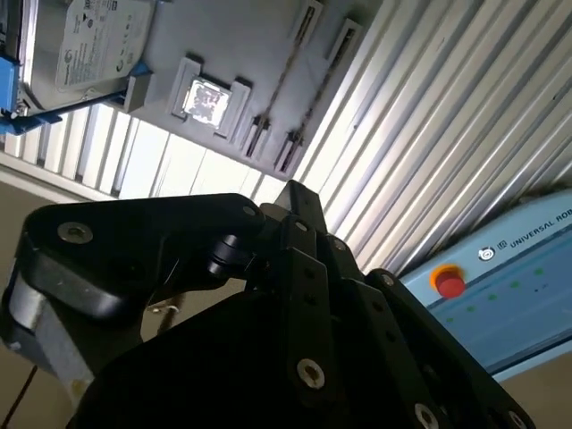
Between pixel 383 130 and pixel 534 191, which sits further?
pixel 534 191

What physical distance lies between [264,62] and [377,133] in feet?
0.424

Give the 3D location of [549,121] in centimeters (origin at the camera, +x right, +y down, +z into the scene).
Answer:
(25.8, -9.1, 34.2)

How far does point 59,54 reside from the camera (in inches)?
7.96

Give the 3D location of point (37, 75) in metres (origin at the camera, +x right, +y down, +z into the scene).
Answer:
(-0.137, -0.076, 0.193)

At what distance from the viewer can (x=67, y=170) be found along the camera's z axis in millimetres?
372

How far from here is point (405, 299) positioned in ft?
0.349

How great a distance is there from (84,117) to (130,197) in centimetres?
9.1

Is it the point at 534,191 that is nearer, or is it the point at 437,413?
the point at 437,413

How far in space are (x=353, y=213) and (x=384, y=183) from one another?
47mm

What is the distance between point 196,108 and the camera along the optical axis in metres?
0.322

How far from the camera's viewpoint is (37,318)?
7.0 centimetres

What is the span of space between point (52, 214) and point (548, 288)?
48.6 centimetres

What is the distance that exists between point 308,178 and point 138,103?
0.178 metres

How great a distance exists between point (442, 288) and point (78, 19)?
0.388 m

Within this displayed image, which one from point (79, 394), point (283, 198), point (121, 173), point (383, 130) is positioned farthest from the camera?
point (121, 173)

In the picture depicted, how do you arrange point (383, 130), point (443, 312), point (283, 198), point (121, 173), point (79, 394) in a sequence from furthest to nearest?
point (443, 312) → point (121, 173) → point (383, 130) → point (283, 198) → point (79, 394)

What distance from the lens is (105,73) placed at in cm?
26.0

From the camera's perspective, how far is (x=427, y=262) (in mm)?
394

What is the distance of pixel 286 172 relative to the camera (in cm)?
33.8

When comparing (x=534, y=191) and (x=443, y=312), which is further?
(x=443, y=312)

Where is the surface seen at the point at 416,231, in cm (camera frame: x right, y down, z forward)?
(15.0, 2.1, 40.2)

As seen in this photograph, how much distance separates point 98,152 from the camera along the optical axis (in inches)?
14.28
